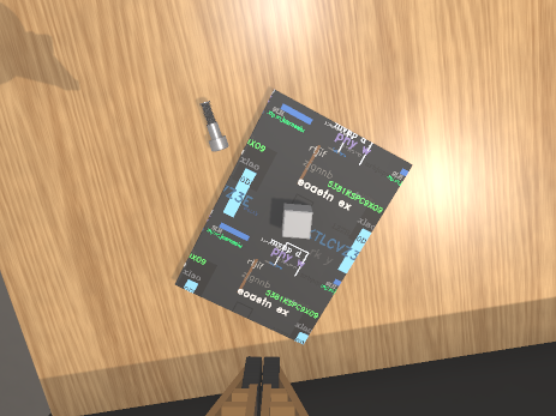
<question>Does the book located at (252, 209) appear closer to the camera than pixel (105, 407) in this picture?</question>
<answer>Yep</answer>
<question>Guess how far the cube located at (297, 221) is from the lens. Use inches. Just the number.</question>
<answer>18</answer>
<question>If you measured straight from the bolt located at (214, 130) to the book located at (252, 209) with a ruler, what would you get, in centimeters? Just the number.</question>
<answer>9</answer>
